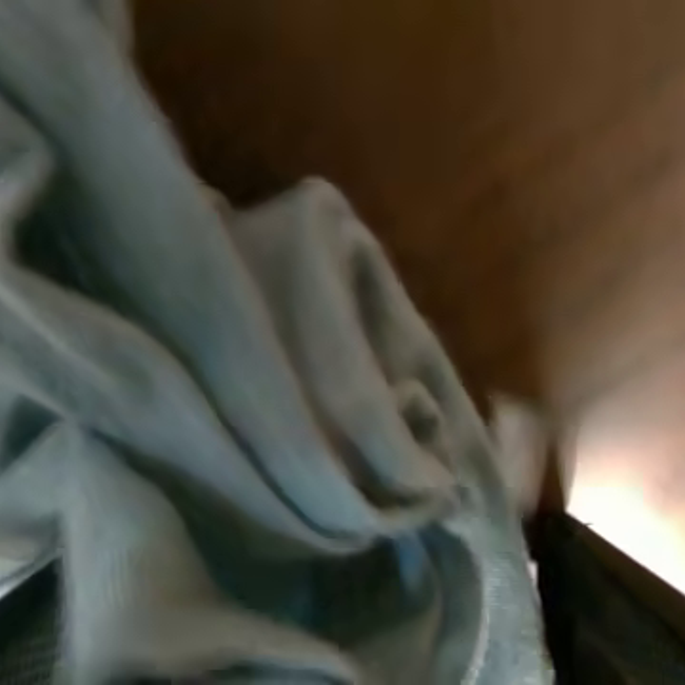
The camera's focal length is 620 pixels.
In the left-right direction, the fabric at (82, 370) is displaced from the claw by 2.8 centimeters left.
